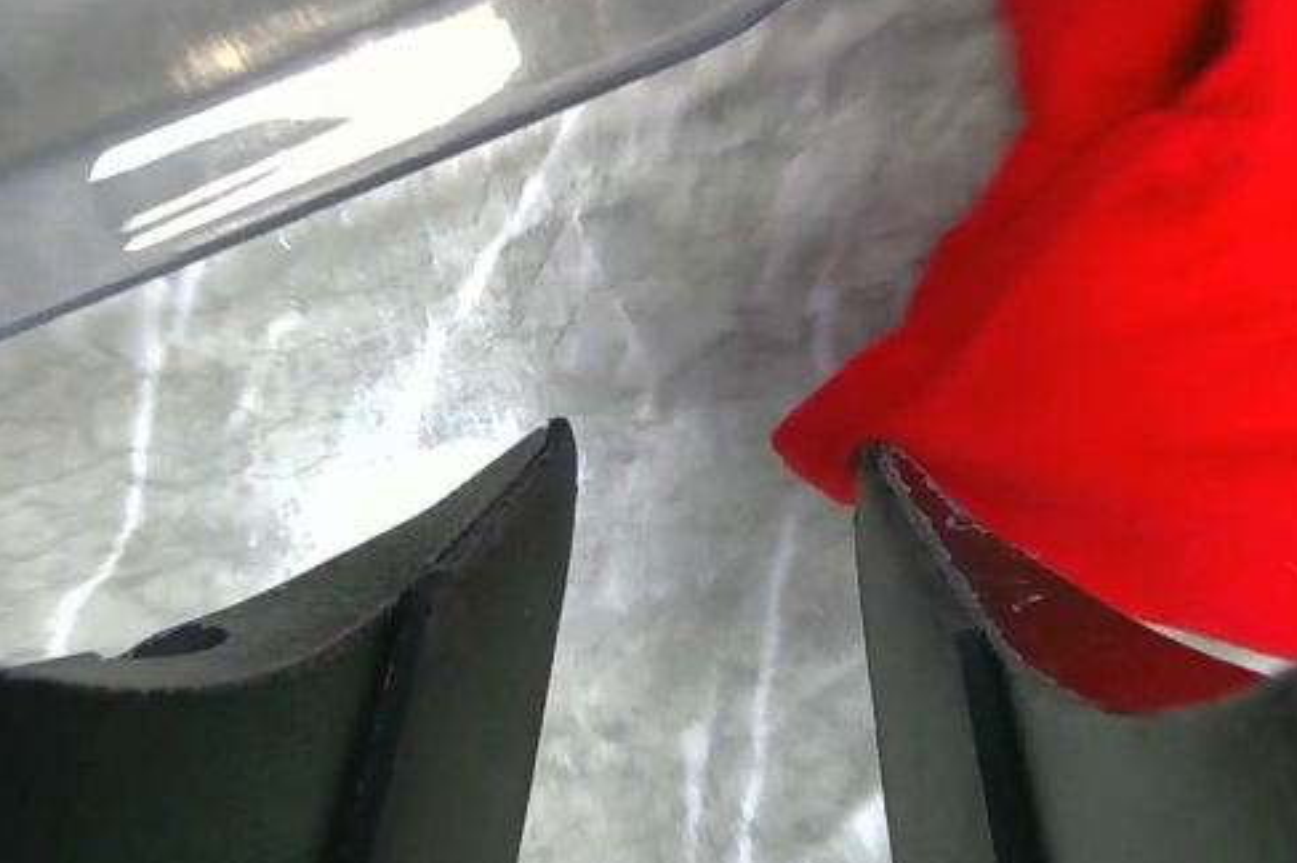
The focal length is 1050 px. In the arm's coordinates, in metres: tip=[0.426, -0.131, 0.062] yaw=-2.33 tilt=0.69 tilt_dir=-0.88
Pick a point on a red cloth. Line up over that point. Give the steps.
Red cloth: pixel (1293, 222)
Where the gripper would land: (701, 378)
Error right in the picture ≈ 0.103 m
Error up in the picture ≈ 0.031 m
Picture right, in the arm's axes = (cos(yaw), sin(yaw)) = (cos(-2.33), sin(-2.33)) = (-0.688, -0.725)
Picture up, in the arm's axes = (-sin(yaw), cos(yaw)) = (0.725, -0.688)
Move = error right * picture right + error up * picture up = 0.103 * (-0.688, -0.725) + 0.031 * (0.725, -0.688) = (-0.048, -0.096) m
Target = tip + move = (0.426, -0.131) + (-0.048, -0.096) = (0.378, -0.227) m
Distance to move = sqrt((-0.048)^2 + (-0.096)^2) = 0.107 m
Already lined up (within 0.02 m)? 0.107 >= 0.02, so no
